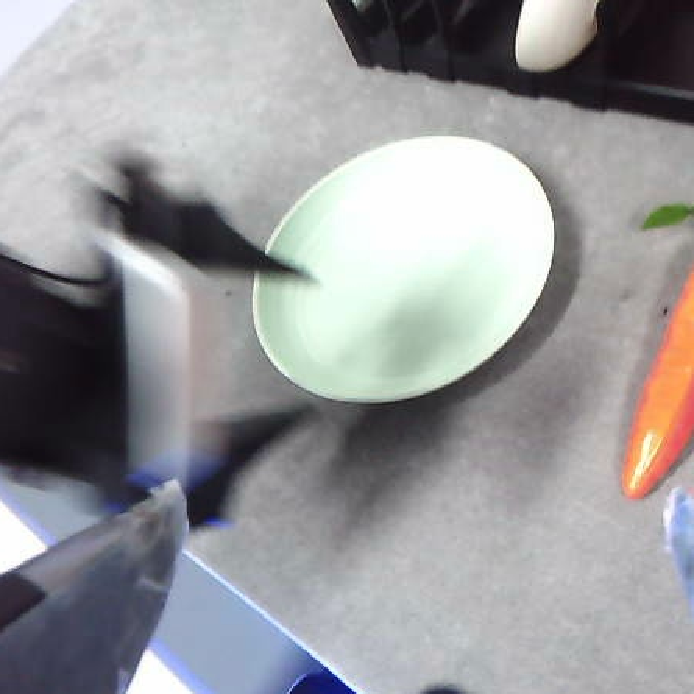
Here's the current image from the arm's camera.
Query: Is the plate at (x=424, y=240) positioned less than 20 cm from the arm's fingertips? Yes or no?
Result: No.
